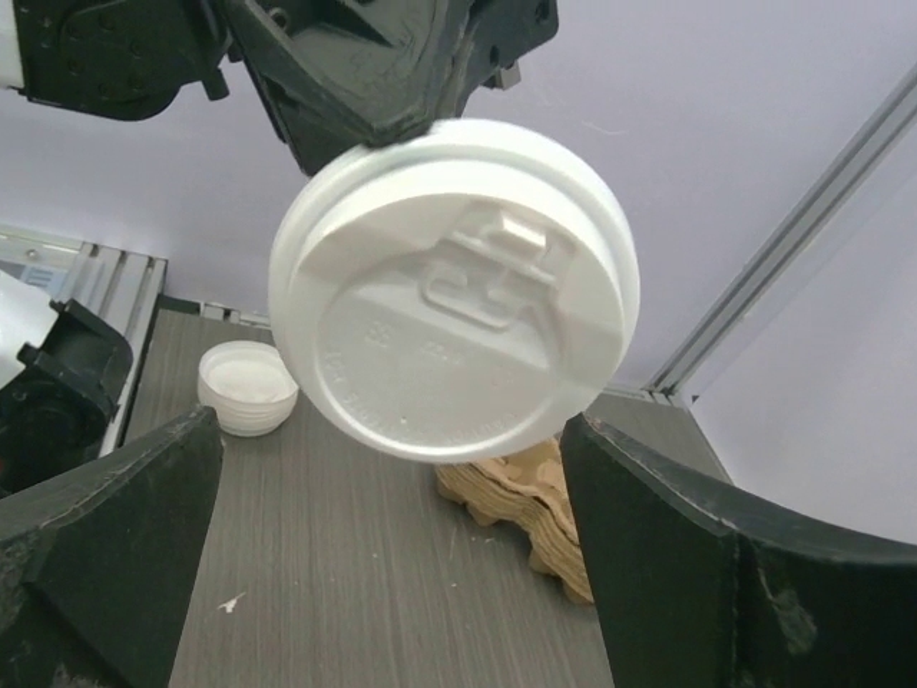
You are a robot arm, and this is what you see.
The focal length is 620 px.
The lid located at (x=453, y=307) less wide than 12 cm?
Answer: yes
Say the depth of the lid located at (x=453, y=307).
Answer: 13.5 cm
